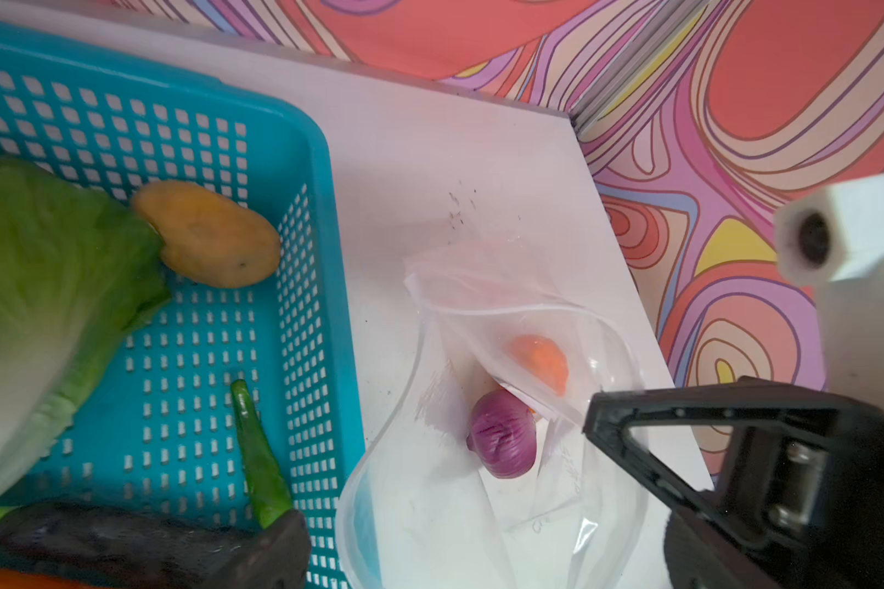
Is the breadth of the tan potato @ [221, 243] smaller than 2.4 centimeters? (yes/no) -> no
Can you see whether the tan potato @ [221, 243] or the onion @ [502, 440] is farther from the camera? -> onion
